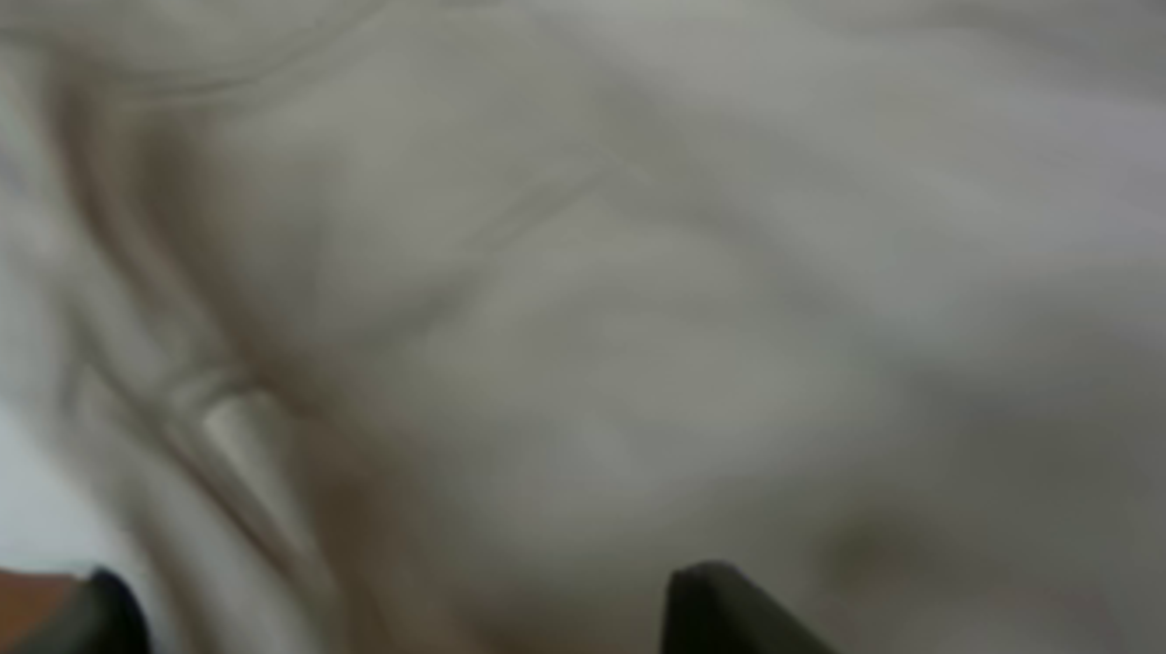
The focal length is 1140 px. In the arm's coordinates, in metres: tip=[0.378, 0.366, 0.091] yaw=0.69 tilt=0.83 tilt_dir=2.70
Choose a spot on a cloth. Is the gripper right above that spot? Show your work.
Cloth: at (796, 155)
Where the gripper would land: (677, 594)
Gap right in the picture: about 0.025 m
Gap up in the picture: about 0.069 m
Picture right, in the arm's axes = (cos(yaw), sin(yaw)) = (cos(0.69), sin(0.69)) = (0.771, 0.637)
Picture up, in the arm's axes = (-sin(yaw), cos(yaw)) = (-0.637, 0.771)
Move = gap right * picture right + gap up * picture up = 0.025 * (0.771, 0.637) + 0.069 * (-0.637, 0.771) = (-0.025, 0.069) m
Goal = tip + move = (0.378, 0.366) + (-0.025, 0.069) = (0.353, 0.435) m
Length of the move = sqrt((-0.025)^2 + 0.069^2) = 0.073 m
Lined up (within 0.02 m)? 0.073 >= 0.02, so no
